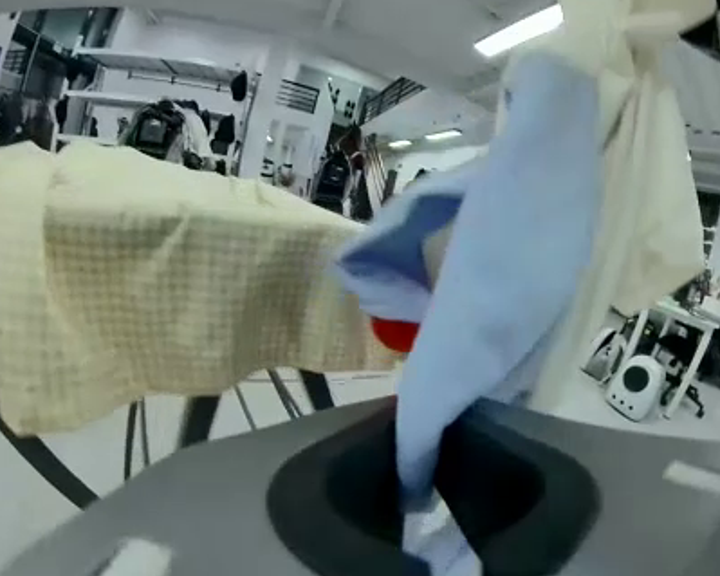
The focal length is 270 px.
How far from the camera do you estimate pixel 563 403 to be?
4.437 ft

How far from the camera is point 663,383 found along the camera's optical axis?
1.03 m

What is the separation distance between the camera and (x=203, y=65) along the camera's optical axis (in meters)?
1.98

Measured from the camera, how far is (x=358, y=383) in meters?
1.43

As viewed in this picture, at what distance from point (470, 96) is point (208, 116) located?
3.23m

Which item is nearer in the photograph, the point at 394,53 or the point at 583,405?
the point at 583,405

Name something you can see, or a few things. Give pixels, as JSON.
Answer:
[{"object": "light blue cloth", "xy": [484, 275]}]

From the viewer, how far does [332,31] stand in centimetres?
243.1

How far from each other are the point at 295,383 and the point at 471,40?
3475 mm

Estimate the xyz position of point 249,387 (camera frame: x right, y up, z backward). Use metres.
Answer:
(-0.521, -0.463, -1.256)

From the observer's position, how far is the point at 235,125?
223.8 cm

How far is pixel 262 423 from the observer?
1.08m

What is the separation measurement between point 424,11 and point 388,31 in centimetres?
64.5

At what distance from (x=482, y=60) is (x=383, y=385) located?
3557 millimetres

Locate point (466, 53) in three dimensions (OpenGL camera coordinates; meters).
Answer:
(1.110, 2.734, -2.317)

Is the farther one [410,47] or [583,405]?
[410,47]

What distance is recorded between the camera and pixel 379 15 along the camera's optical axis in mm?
2086
